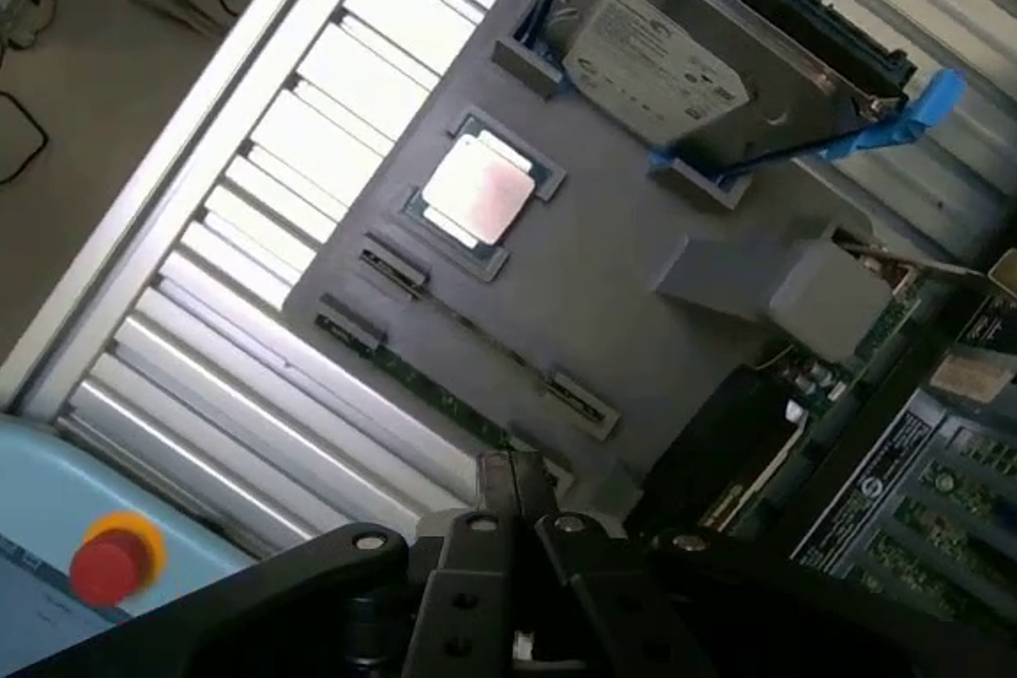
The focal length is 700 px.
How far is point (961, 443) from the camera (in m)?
0.316
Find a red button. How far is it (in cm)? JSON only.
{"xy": [110, 567], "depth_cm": 28.8}
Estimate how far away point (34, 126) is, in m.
1.184
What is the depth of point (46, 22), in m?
1.168
